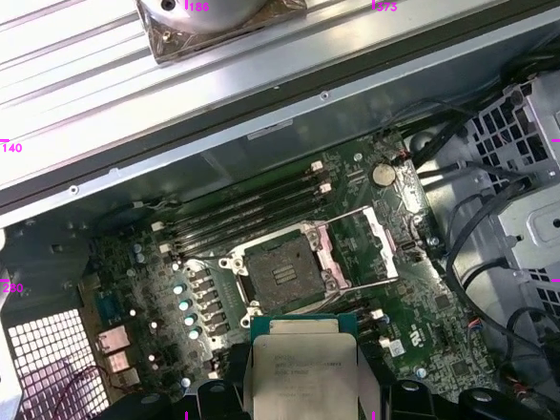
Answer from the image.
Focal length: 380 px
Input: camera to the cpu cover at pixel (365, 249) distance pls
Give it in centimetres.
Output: 33.5 cm
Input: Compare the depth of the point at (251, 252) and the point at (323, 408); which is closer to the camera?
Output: The point at (323, 408)
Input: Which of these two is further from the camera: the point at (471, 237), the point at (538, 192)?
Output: The point at (471, 237)
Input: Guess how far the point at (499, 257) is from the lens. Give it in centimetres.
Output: 34.3 cm
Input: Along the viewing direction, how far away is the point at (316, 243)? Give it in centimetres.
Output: 33.3 cm
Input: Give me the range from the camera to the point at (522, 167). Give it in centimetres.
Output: 29.4 cm
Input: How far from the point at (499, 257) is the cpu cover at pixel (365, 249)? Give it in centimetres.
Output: 12.6 cm
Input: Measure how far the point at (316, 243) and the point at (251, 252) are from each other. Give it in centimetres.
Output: 5.8 cm
